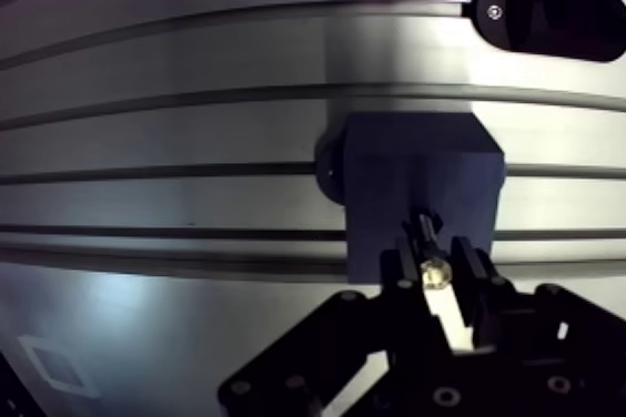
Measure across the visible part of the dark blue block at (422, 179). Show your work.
Actual size ~ 7.9 cm
Edge pixels: (340, 204), (502, 156)
Apparent size = sqrt((502 - 340)**2 + (204 - 156)**2) = 169 px
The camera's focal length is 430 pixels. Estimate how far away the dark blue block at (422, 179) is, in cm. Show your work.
Distance from the camera = focal length * actual size / apparent size = 430 * 7.9 / 169 = 20.1 cm
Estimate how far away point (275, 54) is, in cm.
23.6
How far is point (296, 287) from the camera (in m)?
0.302
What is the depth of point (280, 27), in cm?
22.7
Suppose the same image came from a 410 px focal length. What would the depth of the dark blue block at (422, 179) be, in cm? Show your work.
Distance from the camera = focal length * actual size / apparent size = 410 * 7.9 / 169 = 19.2 cm
